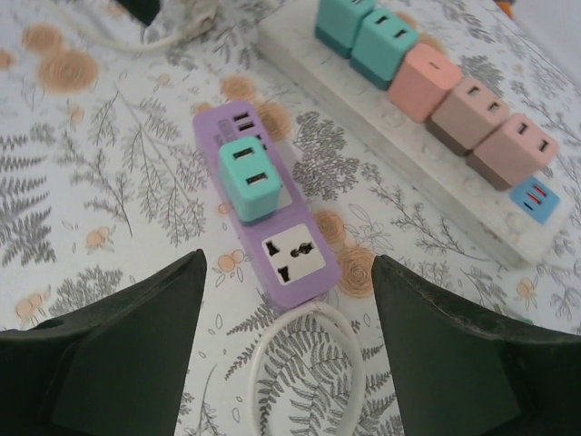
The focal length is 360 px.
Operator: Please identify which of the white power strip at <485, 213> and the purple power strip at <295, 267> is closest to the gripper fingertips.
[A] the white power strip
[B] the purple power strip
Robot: B
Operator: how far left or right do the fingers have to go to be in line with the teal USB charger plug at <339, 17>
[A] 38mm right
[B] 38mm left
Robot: A
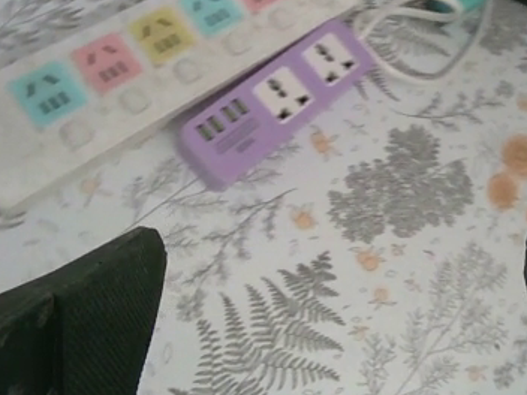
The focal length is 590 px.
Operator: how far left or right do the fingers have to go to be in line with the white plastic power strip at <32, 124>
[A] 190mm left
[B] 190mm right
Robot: A
